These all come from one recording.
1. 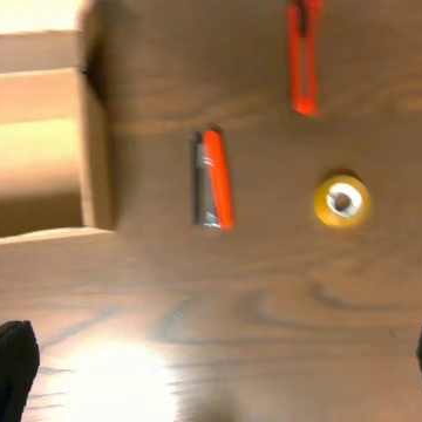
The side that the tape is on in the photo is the right.
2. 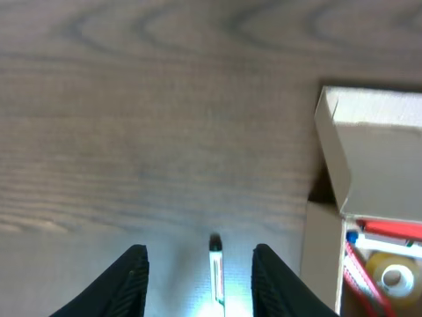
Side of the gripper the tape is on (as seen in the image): right
